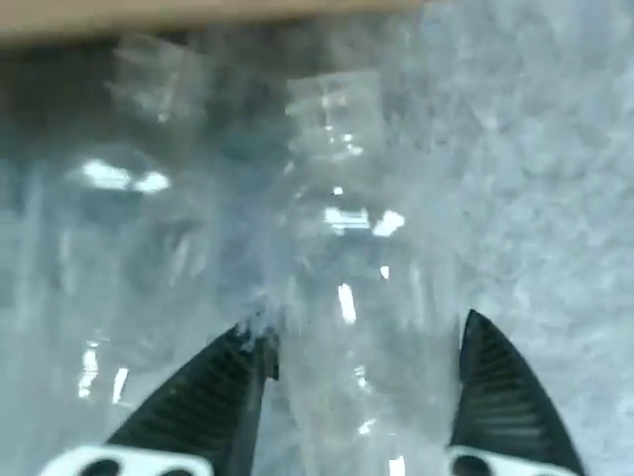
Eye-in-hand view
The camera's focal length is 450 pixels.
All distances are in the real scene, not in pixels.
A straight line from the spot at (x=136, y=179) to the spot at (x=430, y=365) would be 9.7 cm long.
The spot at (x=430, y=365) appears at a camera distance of 13.2 cm.
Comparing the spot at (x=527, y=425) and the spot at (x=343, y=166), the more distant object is the spot at (x=343, y=166).
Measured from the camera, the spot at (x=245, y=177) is 11.6 cm away.
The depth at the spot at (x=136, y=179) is 11.8 cm.
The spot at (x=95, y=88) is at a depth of 11.0 cm.
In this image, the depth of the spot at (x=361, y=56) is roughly 10.6 cm.
